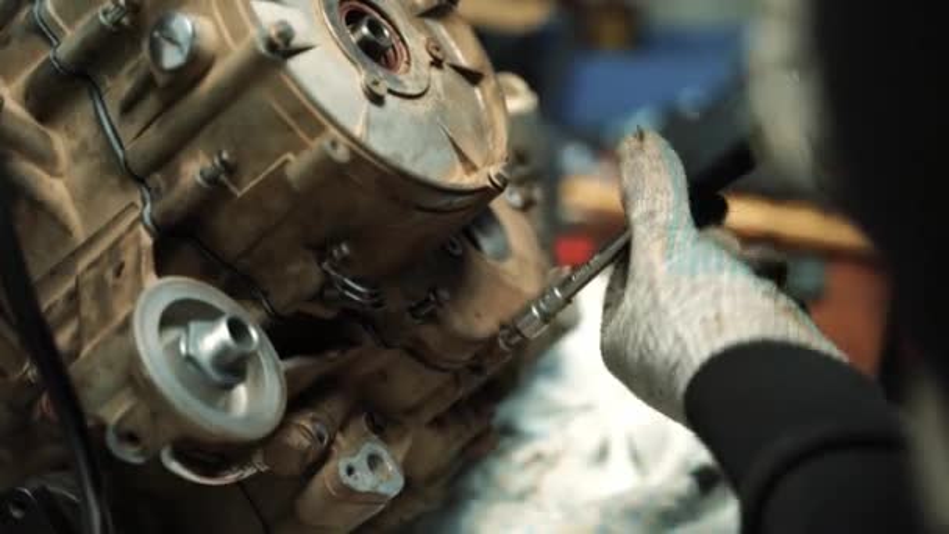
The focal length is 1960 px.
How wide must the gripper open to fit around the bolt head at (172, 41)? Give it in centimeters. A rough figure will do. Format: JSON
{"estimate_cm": 3}
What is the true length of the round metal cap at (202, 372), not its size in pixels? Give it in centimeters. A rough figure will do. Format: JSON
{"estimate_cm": 9}
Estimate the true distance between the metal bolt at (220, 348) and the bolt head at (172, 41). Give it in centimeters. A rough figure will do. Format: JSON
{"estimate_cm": 16}
